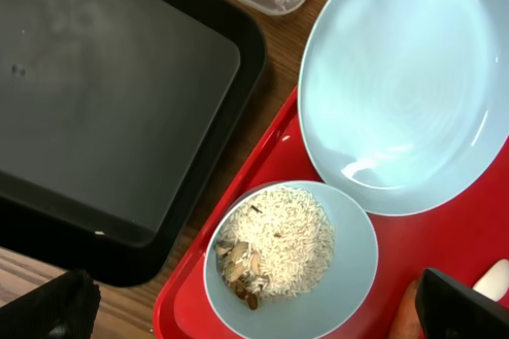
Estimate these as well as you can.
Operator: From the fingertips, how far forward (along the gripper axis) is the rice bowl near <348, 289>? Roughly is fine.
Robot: approx. 11 centimetres
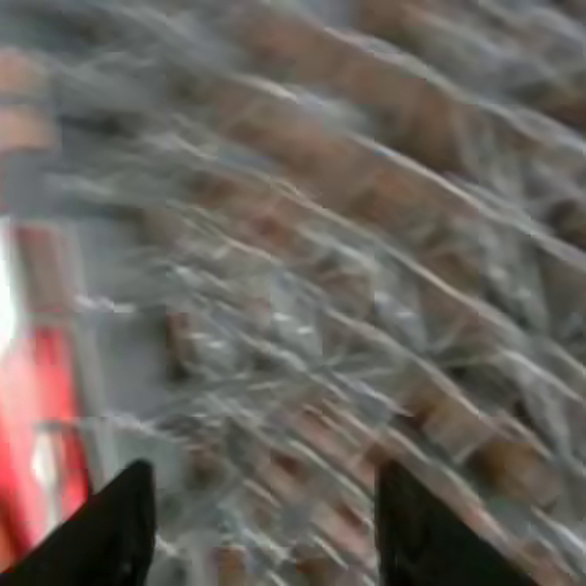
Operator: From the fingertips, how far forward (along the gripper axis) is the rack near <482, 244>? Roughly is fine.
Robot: approx. 15 centimetres
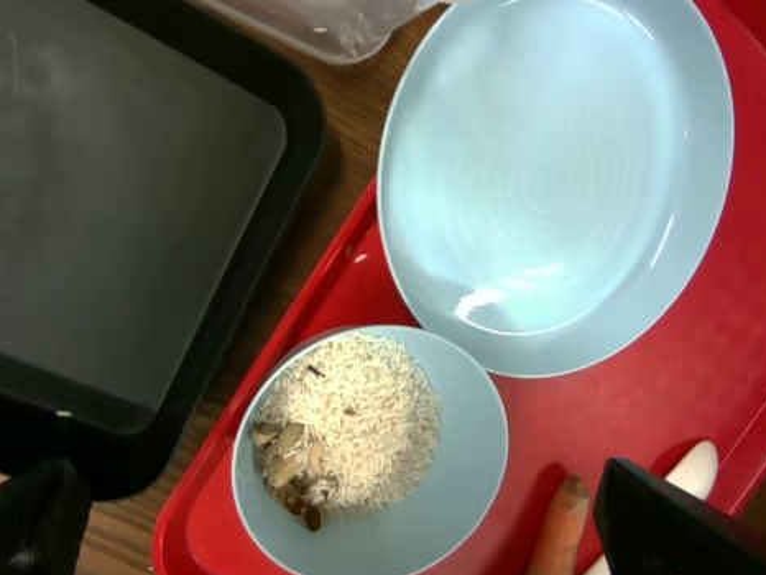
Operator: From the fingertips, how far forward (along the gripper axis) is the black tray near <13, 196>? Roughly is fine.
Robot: approx. 14 centimetres
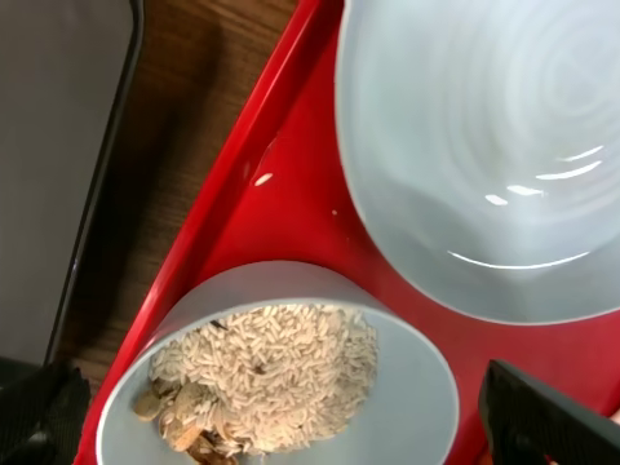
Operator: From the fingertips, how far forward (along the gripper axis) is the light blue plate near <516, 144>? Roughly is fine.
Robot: approx. 8 centimetres
